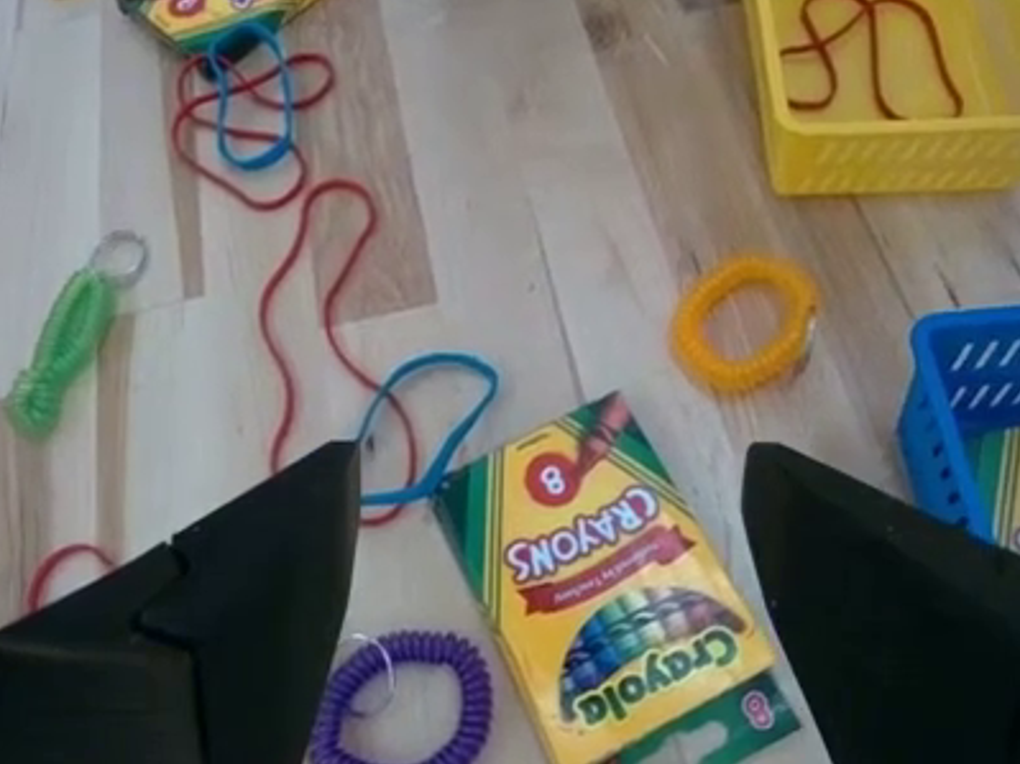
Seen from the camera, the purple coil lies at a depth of 26 centimeters.
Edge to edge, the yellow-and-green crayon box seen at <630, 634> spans 7 centimeters.
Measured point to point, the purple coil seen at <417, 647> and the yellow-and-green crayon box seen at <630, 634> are 6 centimeters apart.
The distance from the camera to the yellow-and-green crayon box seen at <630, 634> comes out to 25 centimeters.
